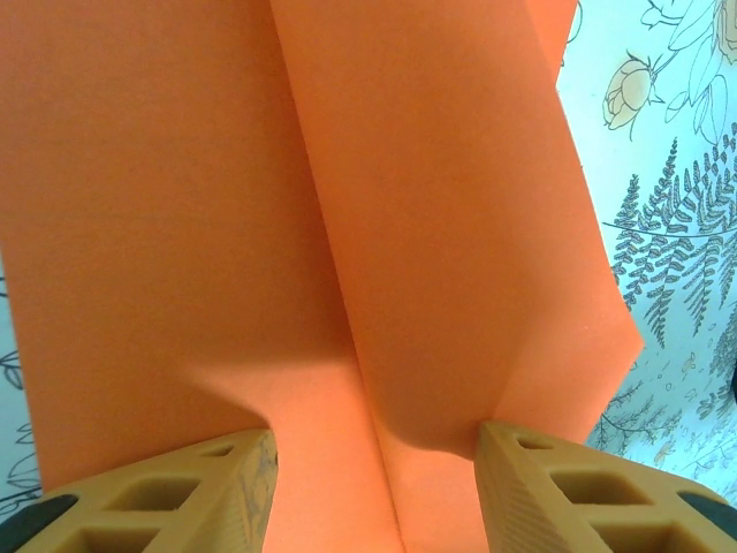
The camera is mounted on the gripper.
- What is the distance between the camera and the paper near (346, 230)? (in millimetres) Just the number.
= 74
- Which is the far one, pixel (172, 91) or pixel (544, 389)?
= pixel (544, 389)
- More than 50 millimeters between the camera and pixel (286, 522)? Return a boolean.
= true
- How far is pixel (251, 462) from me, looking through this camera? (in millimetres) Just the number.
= 79
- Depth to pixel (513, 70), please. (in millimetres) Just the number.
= 71
